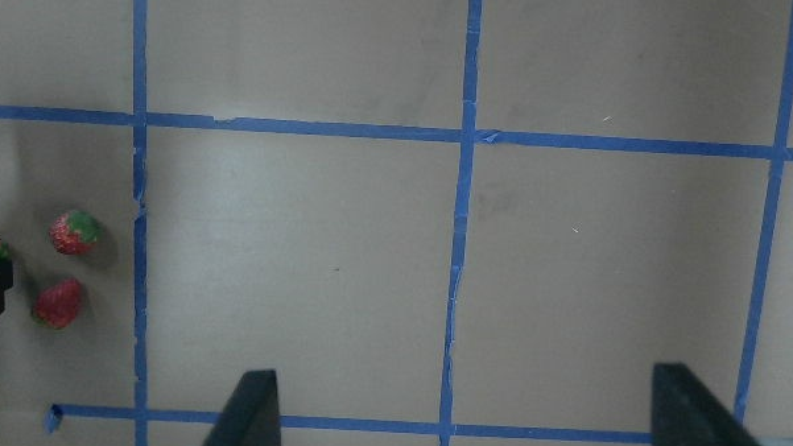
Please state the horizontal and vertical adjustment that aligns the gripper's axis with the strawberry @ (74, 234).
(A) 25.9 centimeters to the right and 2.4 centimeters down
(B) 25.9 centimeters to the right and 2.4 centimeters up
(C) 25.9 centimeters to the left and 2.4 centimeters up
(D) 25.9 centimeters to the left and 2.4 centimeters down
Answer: D
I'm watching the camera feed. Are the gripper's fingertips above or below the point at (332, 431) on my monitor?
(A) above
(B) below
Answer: A
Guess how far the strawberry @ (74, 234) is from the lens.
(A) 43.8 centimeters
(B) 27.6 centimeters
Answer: A
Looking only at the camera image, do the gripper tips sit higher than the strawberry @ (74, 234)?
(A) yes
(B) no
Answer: B
